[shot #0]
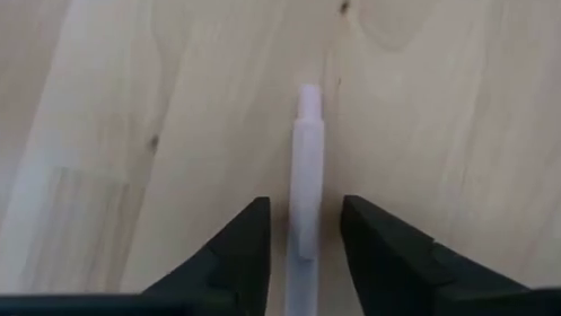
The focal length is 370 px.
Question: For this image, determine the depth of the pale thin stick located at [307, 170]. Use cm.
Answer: 10.5

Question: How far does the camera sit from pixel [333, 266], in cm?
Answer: 10.4

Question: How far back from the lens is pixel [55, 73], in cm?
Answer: 12.0

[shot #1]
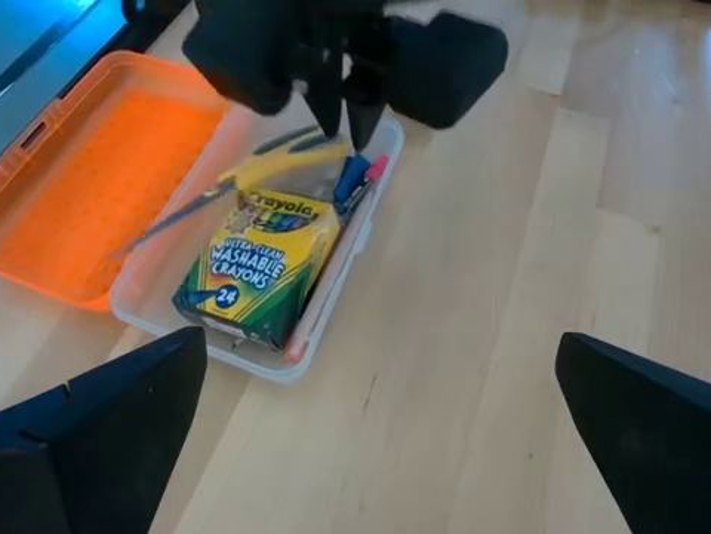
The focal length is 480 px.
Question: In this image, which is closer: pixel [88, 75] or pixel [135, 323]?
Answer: pixel [135, 323]

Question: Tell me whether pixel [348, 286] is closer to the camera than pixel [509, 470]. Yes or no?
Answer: No.

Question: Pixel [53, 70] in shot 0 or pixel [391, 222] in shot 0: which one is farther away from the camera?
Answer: pixel [53, 70] in shot 0

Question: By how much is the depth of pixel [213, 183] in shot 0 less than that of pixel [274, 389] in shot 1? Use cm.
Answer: 19.4

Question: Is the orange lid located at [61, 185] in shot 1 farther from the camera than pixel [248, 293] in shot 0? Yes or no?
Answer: Yes.

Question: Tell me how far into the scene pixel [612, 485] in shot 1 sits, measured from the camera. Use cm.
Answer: 9.1

